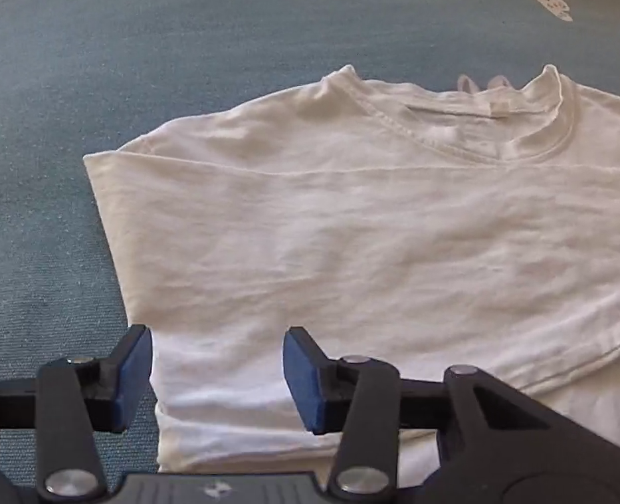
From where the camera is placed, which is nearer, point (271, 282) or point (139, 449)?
point (139, 449)

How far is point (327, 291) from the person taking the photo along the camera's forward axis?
0.692 ft

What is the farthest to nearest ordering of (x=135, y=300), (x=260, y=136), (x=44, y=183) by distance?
(x=260, y=136) → (x=44, y=183) → (x=135, y=300)

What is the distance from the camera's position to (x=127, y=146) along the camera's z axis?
23.9 cm

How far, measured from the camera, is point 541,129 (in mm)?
300

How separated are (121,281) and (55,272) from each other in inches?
1.33

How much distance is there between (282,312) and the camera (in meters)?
0.200

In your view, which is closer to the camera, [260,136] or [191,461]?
[191,461]

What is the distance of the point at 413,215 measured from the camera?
0.245 m

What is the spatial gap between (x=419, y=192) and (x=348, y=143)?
0.050 m

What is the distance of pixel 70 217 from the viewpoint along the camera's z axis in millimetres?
216

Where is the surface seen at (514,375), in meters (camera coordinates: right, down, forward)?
(0.092, 0.054, 0.201)

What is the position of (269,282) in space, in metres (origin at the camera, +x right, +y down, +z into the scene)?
(-0.017, 0.013, 0.208)

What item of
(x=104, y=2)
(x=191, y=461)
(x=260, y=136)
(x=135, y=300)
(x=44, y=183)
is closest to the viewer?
(x=191, y=461)

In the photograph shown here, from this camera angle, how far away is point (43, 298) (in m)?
0.189

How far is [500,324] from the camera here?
0.708 feet

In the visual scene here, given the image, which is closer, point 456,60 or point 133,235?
point 133,235

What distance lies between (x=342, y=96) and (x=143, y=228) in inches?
5.84

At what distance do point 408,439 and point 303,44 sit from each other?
0.271 m

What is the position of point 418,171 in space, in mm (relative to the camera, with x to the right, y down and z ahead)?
(60, -43, 265)

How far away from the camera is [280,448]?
0.165 metres

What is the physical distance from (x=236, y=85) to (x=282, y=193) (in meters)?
0.095
